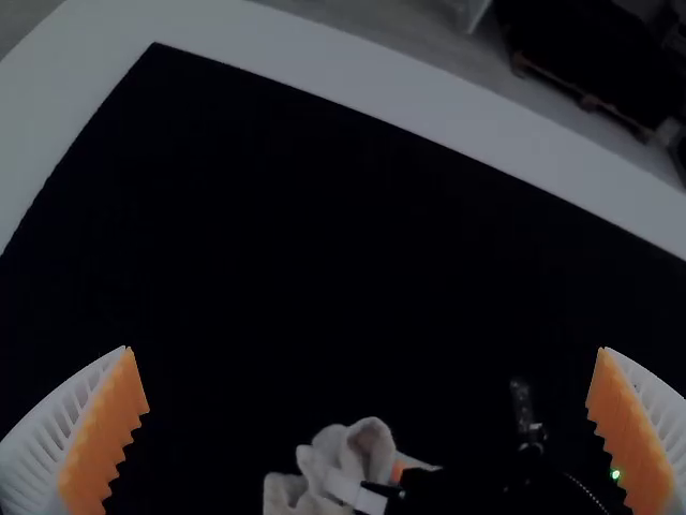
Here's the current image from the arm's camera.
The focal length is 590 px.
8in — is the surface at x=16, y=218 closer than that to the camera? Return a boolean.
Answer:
false
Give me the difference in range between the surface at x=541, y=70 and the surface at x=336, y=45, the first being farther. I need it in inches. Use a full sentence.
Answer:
The additional distance from the camera to the surface at x=541, y=70, beyond the surface at x=336, y=45, is 86.9in.
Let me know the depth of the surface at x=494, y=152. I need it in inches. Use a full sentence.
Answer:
From where the picture was taken, the surface at x=494, y=152 is about 35.9in away.
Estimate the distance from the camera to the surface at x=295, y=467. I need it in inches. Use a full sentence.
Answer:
The surface at x=295, y=467 is at a depth of 18.3in.
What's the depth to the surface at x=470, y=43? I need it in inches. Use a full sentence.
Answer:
The surface at x=470, y=43 sits 119.7in from the camera.
